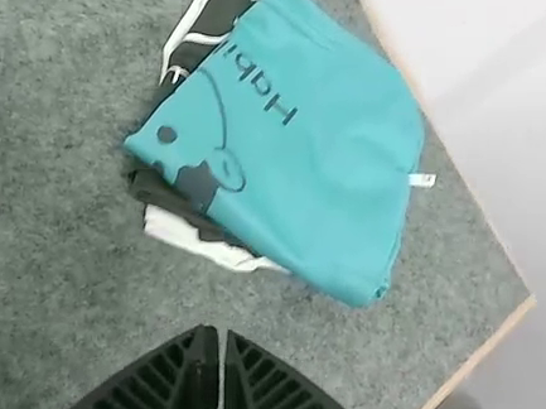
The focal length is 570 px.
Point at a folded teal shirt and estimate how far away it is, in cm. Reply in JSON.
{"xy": [308, 160], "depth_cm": 31.0}
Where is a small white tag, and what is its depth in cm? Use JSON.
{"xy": [421, 181], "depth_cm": 32.3}
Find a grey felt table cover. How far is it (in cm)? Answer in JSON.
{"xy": [32, 274], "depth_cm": 26.8}
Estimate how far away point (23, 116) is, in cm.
29.3
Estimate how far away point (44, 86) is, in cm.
30.6
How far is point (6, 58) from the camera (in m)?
0.300
